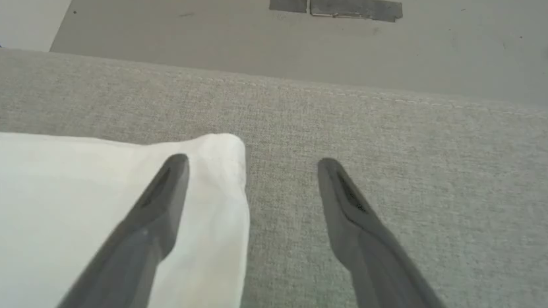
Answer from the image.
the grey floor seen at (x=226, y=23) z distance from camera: 595 millimetres
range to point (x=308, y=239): 128 millimetres
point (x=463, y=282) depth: 127 millimetres
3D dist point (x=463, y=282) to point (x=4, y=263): 171 millimetres
